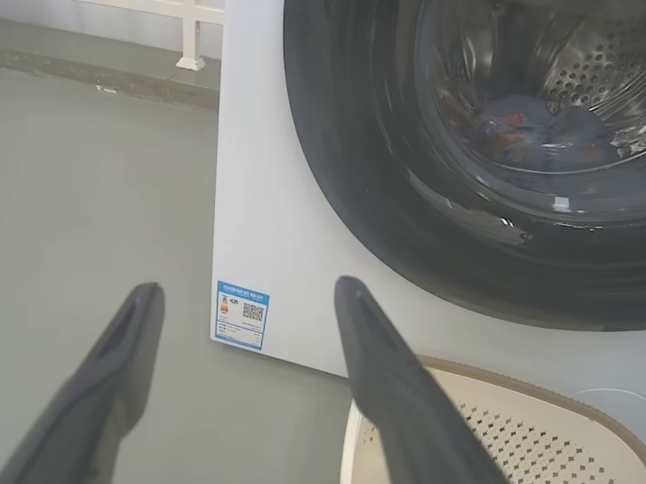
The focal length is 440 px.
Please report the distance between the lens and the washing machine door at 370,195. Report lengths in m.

approximately 0.397 metres

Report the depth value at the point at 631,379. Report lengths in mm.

approximately 516 millimetres

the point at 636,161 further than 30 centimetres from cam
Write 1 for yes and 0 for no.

1

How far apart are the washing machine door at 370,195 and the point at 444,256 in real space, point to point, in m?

approximately 0.090 metres

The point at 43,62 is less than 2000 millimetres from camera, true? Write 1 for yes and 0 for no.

1

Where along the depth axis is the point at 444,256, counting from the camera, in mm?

approximately 421 millimetres

